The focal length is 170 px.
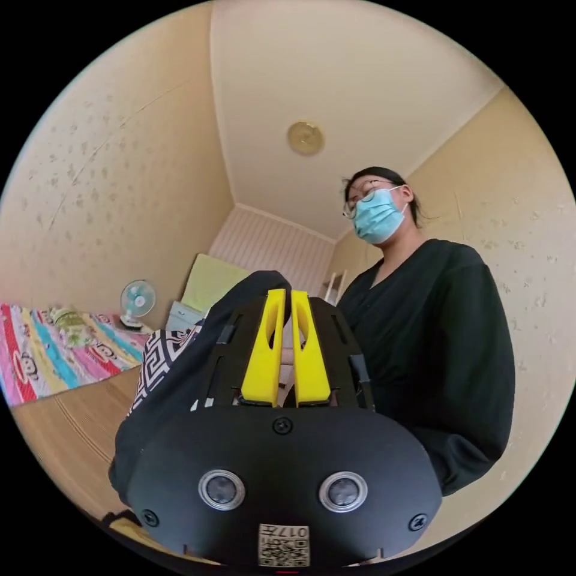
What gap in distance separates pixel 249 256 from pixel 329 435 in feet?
10.478

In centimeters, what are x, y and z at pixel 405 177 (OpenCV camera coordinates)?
(145.8, -147.5, 152.1)

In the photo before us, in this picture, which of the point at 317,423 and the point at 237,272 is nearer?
the point at 317,423

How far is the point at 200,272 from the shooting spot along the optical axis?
253.6 centimetres

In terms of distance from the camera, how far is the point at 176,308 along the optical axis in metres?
2.262

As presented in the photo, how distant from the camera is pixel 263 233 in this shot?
319.6 centimetres

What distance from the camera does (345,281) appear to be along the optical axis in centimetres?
219.7

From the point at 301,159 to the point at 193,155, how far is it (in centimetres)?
140.2

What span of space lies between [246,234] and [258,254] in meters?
0.506

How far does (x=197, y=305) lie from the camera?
2.449m

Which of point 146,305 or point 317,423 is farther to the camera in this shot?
point 146,305

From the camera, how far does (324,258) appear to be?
3.305 meters

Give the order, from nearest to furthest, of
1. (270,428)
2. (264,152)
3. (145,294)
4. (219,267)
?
(270,428)
(145,294)
(264,152)
(219,267)

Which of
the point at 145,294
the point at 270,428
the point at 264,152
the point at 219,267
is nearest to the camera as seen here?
the point at 270,428

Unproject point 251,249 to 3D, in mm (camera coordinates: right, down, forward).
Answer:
(-740, -853, 3083)

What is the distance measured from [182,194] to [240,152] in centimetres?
110.0

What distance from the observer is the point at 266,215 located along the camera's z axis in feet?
10.778

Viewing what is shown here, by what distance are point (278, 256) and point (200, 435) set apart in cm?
319.8

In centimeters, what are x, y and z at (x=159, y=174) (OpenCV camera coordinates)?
(-129.6, -118.7, 110.1)

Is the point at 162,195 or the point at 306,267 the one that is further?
the point at 306,267

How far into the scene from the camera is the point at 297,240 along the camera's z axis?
328.3 cm

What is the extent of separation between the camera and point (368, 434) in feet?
0.137

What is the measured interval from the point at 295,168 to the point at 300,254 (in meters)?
1.589
